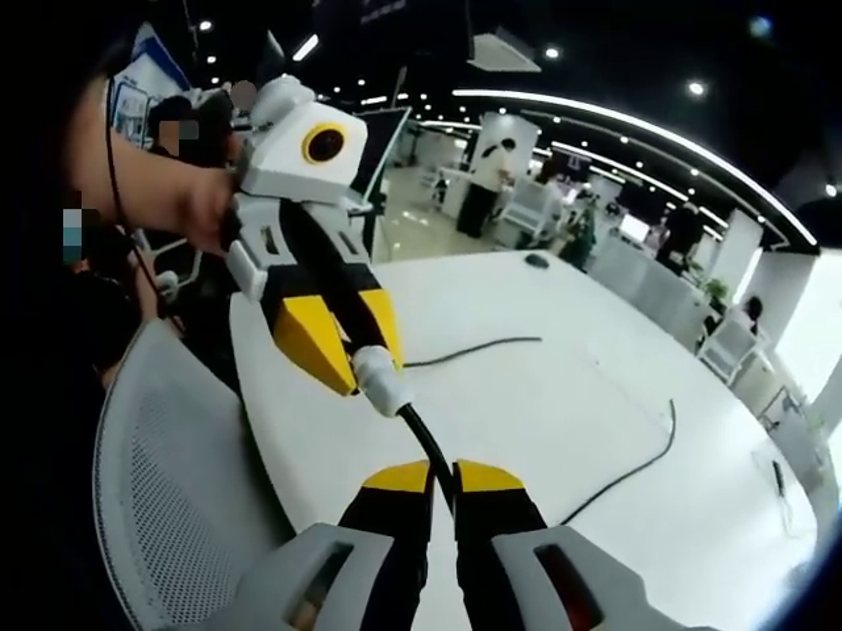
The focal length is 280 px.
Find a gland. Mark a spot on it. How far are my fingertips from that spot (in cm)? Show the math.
Where the fingertips would meet: at (441, 453), depth ≈ 12.5 cm
Gland: at (374, 373), depth ≈ 11.4 cm
Ahead = object depth - fingertip depth = 11.4 - 12.5 = -1.1 cm
Right of the fingertips ≈ -2.9 cm
Down from the fingertips ≈ -4.2 cm
Distance = sqrt(ahead^2 + right^2 + down^2) = sqrt((-1.1)^2 + (-2.9)^2 + (-4.2)^2) = 5.2 cm
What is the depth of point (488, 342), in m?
0.510
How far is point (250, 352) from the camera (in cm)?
35.8
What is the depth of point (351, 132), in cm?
13.2
